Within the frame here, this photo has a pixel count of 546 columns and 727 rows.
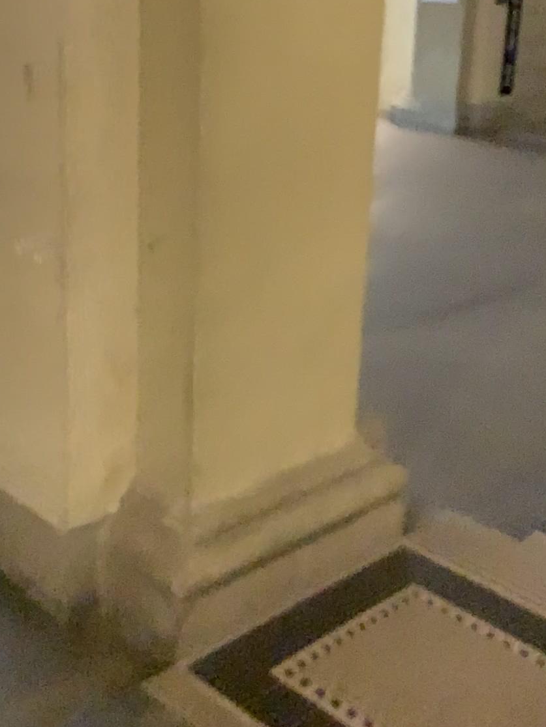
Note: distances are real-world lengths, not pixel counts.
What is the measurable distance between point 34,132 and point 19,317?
0.41m

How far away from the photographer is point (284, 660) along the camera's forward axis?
2.24 meters

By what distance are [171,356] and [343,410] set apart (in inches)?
22.1

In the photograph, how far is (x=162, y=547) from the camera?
7.28 ft

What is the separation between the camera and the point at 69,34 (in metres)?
1.91

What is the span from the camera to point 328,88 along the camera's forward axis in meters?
2.21

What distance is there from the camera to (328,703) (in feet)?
6.95

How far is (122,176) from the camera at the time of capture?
213 cm

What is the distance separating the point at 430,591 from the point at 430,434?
93 centimetres

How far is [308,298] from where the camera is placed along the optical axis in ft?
7.72

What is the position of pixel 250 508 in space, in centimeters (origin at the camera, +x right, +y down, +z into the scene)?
(-5, 32, 236)

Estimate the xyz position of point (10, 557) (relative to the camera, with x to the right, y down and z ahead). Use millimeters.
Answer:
(-599, 440, 2452)

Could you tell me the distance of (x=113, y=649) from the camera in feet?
7.41

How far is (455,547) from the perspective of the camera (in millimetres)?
2694

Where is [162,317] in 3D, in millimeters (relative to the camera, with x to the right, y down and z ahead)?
(-225, -93, 2146)
